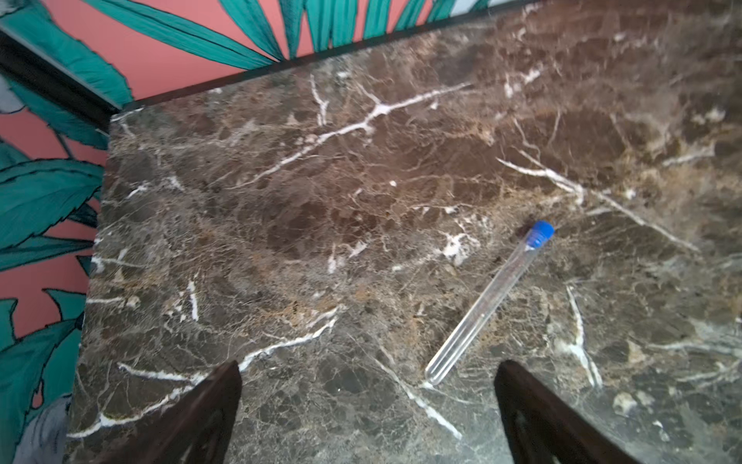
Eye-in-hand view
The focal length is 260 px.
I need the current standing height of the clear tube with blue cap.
0.016 m
